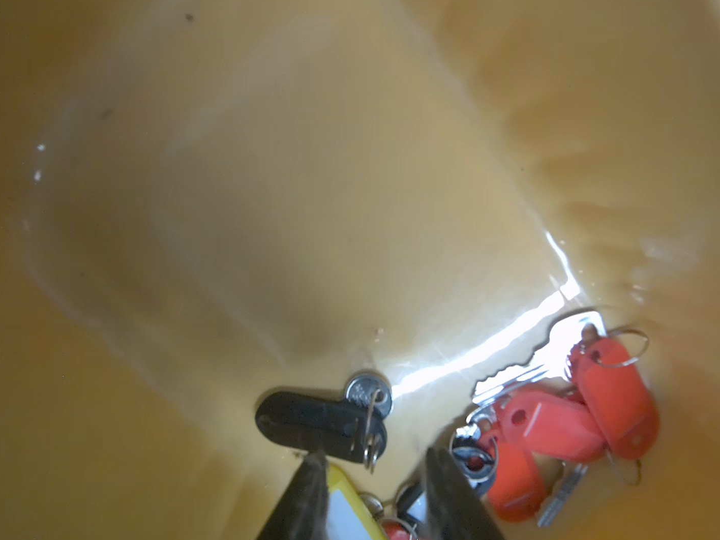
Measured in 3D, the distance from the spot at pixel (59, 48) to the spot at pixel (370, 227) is 3.7 inches.
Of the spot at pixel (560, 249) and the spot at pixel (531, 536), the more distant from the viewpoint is the spot at pixel (531, 536).
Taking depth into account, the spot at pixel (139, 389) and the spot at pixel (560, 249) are 5.9 inches apart.
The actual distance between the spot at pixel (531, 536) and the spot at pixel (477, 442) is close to 2.1 inches.
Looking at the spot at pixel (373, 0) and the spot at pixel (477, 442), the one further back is the spot at pixel (477, 442).
